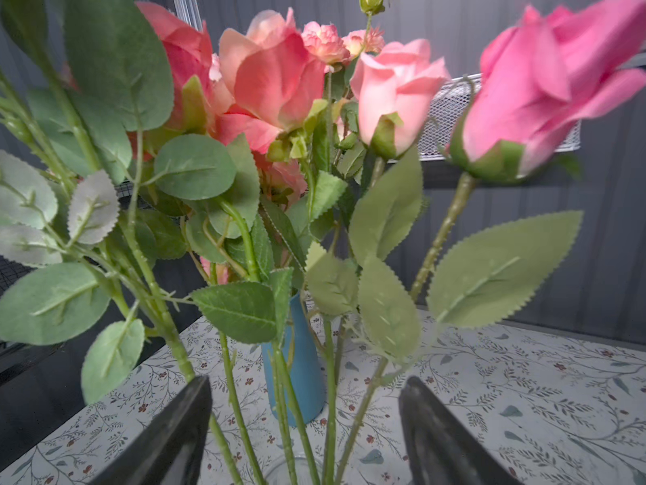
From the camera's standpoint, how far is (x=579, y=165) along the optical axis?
1.617ft

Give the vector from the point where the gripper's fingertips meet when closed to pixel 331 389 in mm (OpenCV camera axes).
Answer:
(12, 46, 93)

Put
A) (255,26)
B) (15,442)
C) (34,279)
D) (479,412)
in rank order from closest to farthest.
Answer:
(34,279) < (255,26) < (479,412) < (15,442)

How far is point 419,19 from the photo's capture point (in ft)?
1.67

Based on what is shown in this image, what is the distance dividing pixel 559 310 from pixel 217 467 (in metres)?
0.69

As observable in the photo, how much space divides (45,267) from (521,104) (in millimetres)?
198

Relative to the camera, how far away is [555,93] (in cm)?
9.3

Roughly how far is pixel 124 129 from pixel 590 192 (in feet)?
2.21

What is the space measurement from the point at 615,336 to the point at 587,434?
0.870 feet

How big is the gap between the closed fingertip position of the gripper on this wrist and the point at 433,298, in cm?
7.9

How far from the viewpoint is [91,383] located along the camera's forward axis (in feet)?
0.34

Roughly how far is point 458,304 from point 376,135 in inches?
3.87

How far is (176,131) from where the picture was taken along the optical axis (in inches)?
5.13

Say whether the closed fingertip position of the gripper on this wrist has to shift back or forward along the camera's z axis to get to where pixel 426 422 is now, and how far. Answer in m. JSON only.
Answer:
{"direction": "back", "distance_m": 0.017}

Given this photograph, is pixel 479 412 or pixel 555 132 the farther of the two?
pixel 479 412

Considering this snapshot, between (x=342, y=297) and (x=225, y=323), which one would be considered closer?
(x=225, y=323)

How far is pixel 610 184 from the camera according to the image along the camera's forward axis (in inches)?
19.10

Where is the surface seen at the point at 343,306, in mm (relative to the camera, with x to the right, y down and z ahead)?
(12, 37, 173)

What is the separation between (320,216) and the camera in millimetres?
145

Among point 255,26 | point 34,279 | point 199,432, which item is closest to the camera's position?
point 199,432

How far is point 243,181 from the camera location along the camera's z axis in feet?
0.49

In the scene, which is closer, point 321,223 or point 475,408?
point 321,223

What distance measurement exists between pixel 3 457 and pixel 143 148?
0.74 metres

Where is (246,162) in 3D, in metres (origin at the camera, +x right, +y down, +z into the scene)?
(-0.043, -0.042, 0.148)

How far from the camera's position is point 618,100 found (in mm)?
97

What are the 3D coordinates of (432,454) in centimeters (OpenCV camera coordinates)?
(2.9, 5.4, 7.7)

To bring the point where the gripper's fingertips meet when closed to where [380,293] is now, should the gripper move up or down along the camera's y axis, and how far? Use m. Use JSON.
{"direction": "up", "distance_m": 0.025}
